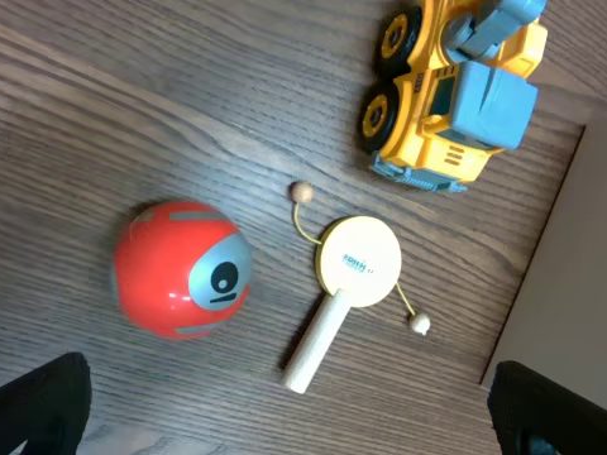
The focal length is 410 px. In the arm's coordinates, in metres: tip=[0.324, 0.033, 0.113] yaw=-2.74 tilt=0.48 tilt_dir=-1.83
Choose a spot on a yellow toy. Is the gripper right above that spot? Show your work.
Yellow toy: pixel (447, 113)
Going straight down, the gripper lands at: (236, 297)
Offset right in the picture: about 0.089 m
Offset up in the picture: about 0.077 m
Picture right, in the arm's axes = (cos(yaw), sin(yaw)) = (cos(-2.74), sin(-2.74)) = (-0.920, -0.391)
Picture up, in the arm's axes = (-sin(yaw), cos(yaw)) = (0.391, -0.920)
Move = offset right * picture right + offset up * picture up = 0.089 * (-0.920, -0.391) + 0.077 * (0.391, -0.920) = (-0.052, -0.106) m
Target = tip + move = (0.324, 0.033) + (-0.052, -0.106) = (0.272, -0.073) m
Distance to move = sqrt((-0.052)^2 + (-0.106)^2) = 0.118 m
Lined up (within 0.02 m)? 0.118 >= 0.02, so no
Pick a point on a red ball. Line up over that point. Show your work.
Red ball: pixel (182, 258)
Going straight down, the gripper lands at: (236, 297)
Offset right in the picture: about -0.021 m
Offset up in the picture: about 0.018 m
Picture right, in the arm's axes = (cos(yaw), sin(yaw)) = (cos(-2.74), sin(-2.74)) = (-0.920, -0.391)
Picture up, in the arm's axes = (-sin(yaw), cos(yaw)) = (0.391, -0.920)
Move = offset right * picture right + offset up * picture up = -0.021 * (-0.920, -0.391) + 0.018 * (0.391, -0.920) = (0.026, -0.008) m
Target = tip + move = (0.324, 0.033) + (0.026, -0.008) = (0.350, 0.025) m
Distance to move = sqrt(0.026^2 + (-0.008)^2) = 0.027 m
Already lined up (within 0.02 m)? 0.027 >= 0.02, so no
